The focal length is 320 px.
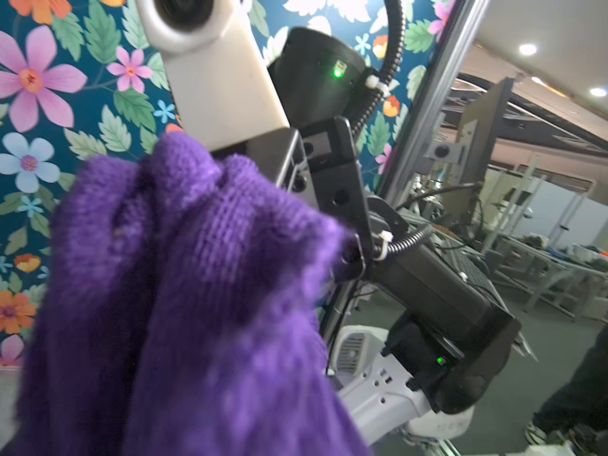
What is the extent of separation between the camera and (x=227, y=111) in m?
0.126

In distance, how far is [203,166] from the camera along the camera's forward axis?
6.7cm

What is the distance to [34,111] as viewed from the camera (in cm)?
39.1

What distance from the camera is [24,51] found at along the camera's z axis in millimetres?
360

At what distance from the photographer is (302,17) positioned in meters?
0.500

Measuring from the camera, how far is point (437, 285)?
0.313 meters

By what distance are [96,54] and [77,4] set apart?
60 mm

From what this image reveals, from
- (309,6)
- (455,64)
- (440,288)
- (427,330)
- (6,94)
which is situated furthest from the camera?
(455,64)

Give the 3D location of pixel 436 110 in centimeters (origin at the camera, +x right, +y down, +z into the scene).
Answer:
(23.9, -20.9, 65.1)

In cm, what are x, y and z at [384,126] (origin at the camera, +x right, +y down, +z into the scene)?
(14.5, -18.3, 64.4)

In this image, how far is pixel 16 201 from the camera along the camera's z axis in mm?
426

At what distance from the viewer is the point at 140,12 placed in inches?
4.19

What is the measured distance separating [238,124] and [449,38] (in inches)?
24.64

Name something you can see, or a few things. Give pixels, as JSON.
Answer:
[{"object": "cloth", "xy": [198, 320]}]

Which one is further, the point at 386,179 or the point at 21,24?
the point at 386,179

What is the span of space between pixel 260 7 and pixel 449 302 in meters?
0.447

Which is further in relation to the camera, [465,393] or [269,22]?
[269,22]

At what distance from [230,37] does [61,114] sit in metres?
0.444
